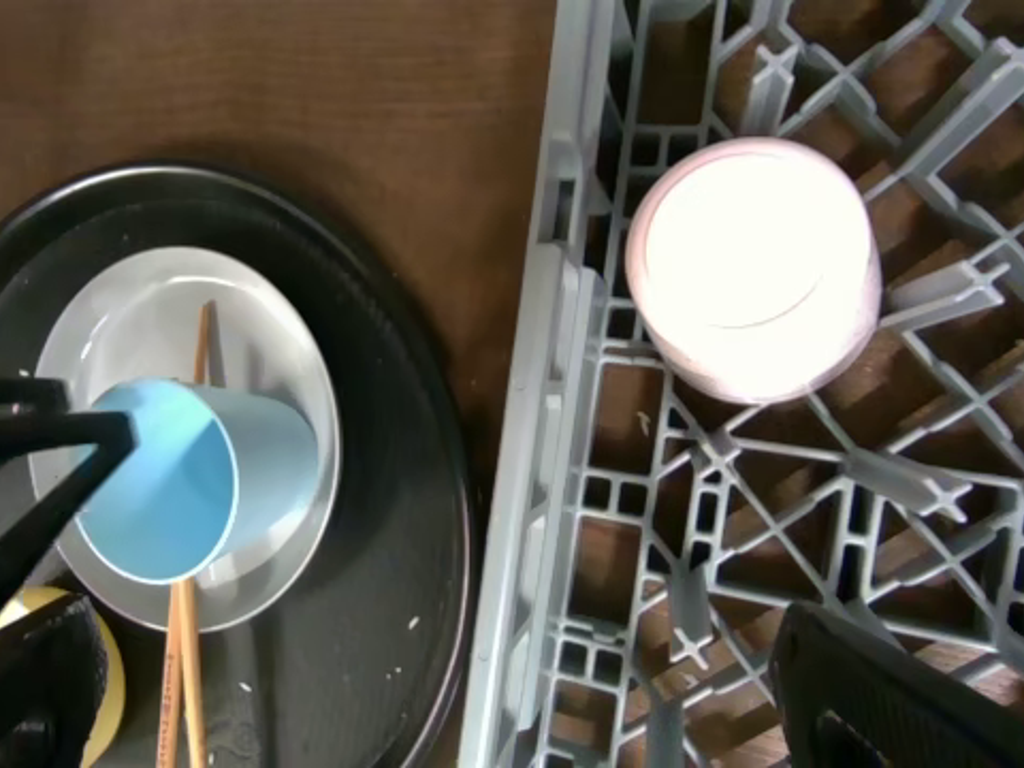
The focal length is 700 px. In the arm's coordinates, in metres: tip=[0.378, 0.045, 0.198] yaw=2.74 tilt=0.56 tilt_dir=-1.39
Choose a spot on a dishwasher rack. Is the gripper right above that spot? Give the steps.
Dishwasher rack: pixel (604, 491)
Spot straight below the gripper: (579, 493)
Offset right in the picture ≈ 0.007 m
Offset up in the picture ≈ -0.003 m
Picture right, in the arm's axes = (cos(yaw), sin(yaw)) = (cos(2.74), sin(2.74)) = (-0.920, 0.391)
Picture up, in the arm's axes = (-sin(yaw), cos(yaw)) = (-0.391, -0.920)
Move = offset right · picture right + offset up · picture up = 0.007 · (-0.920, 0.391) + (-0.003) · (-0.391, -0.920) = (-0.005, 0.005) m
Goal = tip + move = (0.378, 0.045) + (-0.005, 0.005) = (0.373, 0.050) m
Distance to move = √((-0.005)² + 0.005²) = 0.007 m
Lined up (within 0.02 m)? 0.007 < 0.02, so yes
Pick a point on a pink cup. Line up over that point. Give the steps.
Pink cup: pixel (754, 265)
Spot straight below the gripper: (579, 493)
Offset right in the picture ≈ 0.051 m
Offset up in the picture ≈ 0.066 m
Picture right, in the arm's axes = (cos(yaw), sin(yaw)) = (cos(2.74), sin(2.74)) = (-0.920, 0.391)
Picture up, in the arm's axes = (-sin(yaw), cos(yaw)) = (-0.391, -0.920)
Move = offset right · picture right + offset up · picture up = 0.051 · (-0.920, 0.391) + 0.066 · (-0.391, -0.920) = (-0.073, -0.041) m
Goal = tip + move = (0.378, 0.045) + (-0.073, -0.041) = (0.305, 0.004) m
Distance to move = √((-0.073)² + (-0.041)²) = 0.084 m
Lined up before moving (within 0.02 m)? 0.084 ≥ 0.02, so no
